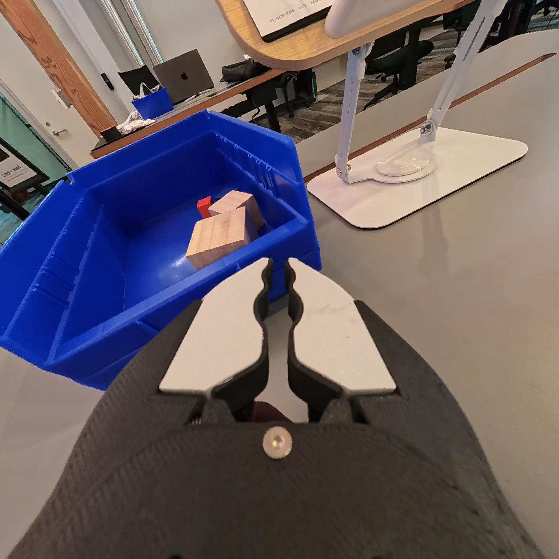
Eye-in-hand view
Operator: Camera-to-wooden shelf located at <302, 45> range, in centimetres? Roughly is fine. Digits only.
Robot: 17
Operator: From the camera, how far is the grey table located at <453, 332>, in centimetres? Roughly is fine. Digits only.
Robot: 17
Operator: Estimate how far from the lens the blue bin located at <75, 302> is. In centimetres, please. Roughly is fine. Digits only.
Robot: 20
